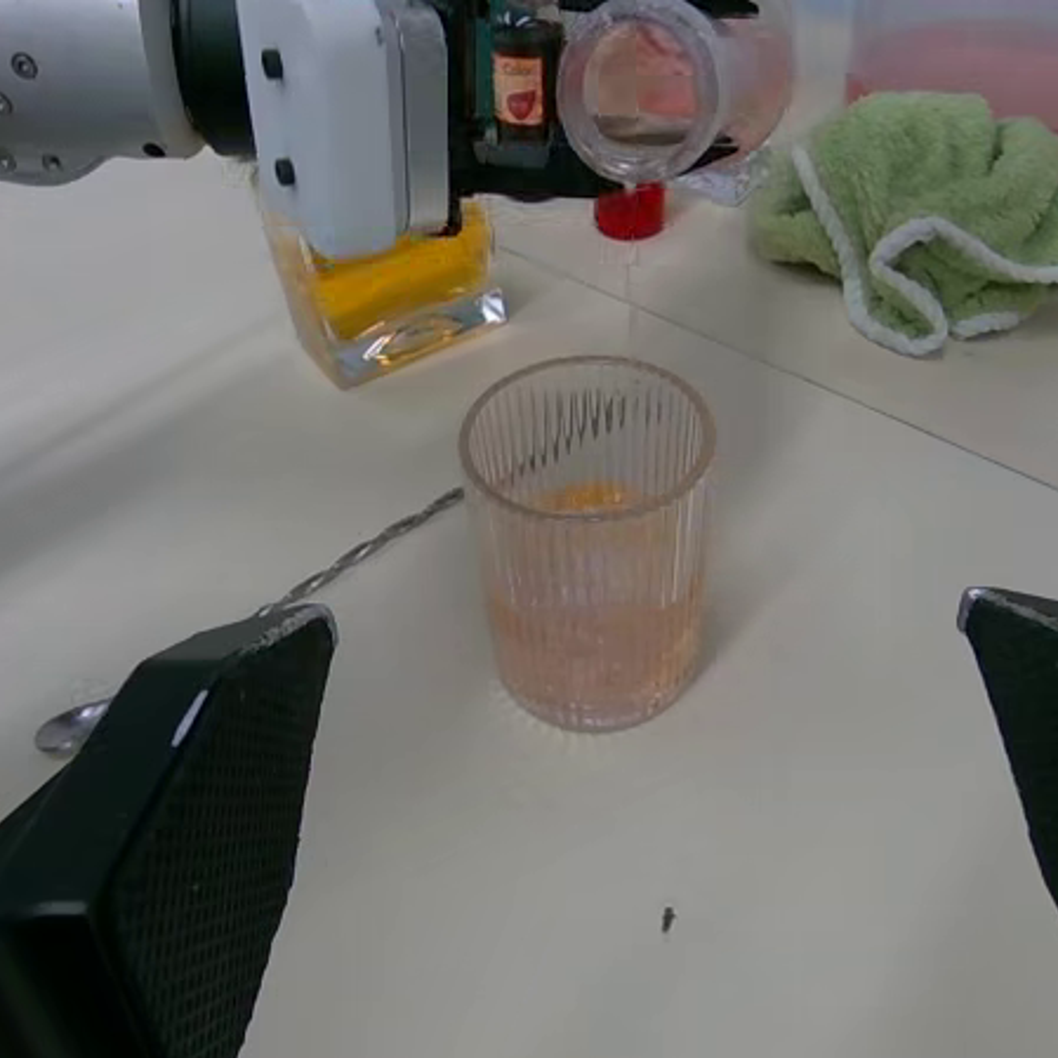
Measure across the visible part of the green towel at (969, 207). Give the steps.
Real span ≈ 12.1 cm
Edge pixels: (881, 344), (1028, 119)
Span in pixels = √((1028 - 881)² + (344 - 119)²) = 269 px
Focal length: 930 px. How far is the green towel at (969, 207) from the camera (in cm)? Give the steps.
Distance = focal length · real span / span in pixels = 930 · 12.1 / 269 = 41.8 cm
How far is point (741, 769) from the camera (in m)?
0.276
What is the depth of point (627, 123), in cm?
20.4
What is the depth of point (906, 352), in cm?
40.8
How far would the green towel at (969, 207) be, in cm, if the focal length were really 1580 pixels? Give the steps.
Distance = focal length · real span / span in pixels = 1580 · 12.1 / 269 = 71.1 cm
